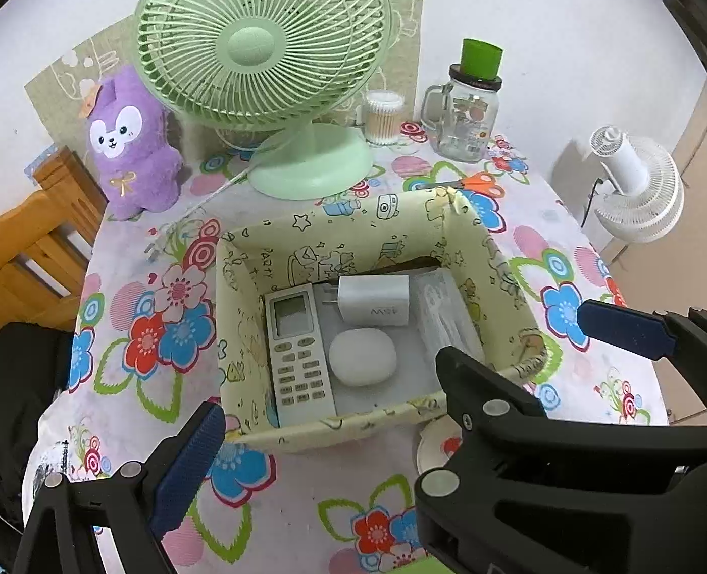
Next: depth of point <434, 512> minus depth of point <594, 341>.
approx. -0.226 m

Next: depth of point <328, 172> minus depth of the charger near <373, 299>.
approx. 0.139 m

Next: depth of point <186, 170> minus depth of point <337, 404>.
approx. 0.193 m

